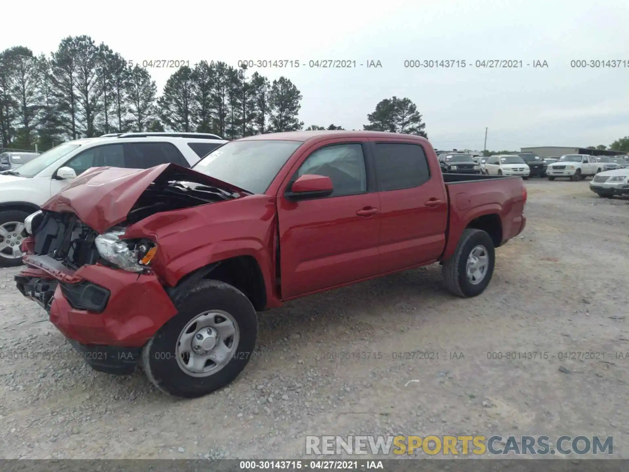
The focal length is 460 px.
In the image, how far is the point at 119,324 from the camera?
9.26ft

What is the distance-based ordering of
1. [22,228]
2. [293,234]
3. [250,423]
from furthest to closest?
[22,228] → [293,234] → [250,423]

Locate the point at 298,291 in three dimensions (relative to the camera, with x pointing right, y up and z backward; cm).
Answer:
(-13, -46, -377)

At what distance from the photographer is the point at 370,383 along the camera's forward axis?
11.5ft

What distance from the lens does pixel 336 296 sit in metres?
5.41

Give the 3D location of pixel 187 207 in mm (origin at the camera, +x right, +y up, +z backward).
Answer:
(-925, 208, -3318)

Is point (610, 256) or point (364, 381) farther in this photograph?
point (610, 256)

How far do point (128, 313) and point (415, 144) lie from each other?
11.0 ft

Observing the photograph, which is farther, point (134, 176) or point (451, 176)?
point (451, 176)

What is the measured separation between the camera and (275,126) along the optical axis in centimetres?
3481

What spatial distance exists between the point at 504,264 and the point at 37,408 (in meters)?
6.21

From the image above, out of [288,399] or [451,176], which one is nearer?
[288,399]

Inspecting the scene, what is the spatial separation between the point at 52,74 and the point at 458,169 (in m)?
37.1

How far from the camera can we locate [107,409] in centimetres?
311

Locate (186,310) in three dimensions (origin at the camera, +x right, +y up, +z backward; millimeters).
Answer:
(-852, -497, -3043)

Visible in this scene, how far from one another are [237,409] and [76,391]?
1216 mm

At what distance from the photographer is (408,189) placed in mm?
4551

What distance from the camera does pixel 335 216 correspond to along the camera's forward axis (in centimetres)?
386

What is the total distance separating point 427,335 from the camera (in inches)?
173

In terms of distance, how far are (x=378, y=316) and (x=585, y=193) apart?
18.0 m

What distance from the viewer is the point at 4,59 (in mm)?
41531

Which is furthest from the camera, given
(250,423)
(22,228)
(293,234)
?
(22,228)

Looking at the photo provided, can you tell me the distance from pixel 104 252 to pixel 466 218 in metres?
3.78
